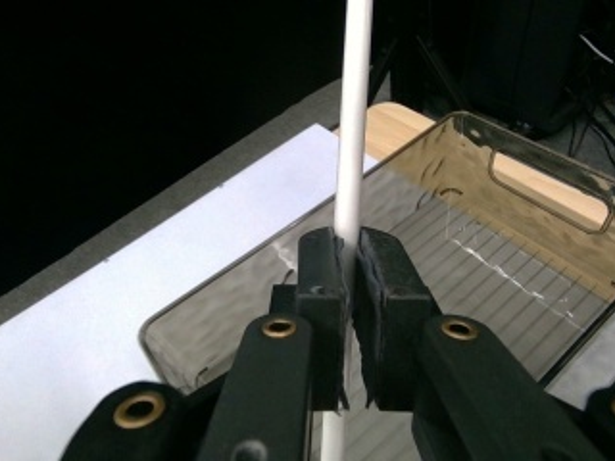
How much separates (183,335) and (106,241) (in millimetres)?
1044

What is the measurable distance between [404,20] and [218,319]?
1193 millimetres

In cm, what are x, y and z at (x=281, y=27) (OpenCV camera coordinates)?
(-7.9, -61.4, 126.0)

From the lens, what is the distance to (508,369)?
0.06m

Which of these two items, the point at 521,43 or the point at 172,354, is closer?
the point at 172,354

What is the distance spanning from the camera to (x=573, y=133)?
125.2 cm

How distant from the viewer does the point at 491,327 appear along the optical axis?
26.9 cm

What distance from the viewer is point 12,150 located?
91.0 cm

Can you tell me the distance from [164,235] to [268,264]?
0.15 m

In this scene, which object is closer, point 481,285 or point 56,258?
point 481,285

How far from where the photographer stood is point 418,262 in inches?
12.19

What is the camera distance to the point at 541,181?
281 mm

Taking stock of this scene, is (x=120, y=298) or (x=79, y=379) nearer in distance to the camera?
(x=79, y=379)

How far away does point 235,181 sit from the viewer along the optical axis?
0.40 m

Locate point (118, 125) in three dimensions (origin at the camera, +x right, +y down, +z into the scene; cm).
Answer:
(-47.9, -26.6, 104.9)

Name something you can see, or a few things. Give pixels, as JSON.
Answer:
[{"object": "stick", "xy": [354, 145]}]

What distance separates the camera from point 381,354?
73 millimetres

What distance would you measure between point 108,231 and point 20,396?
0.95 m
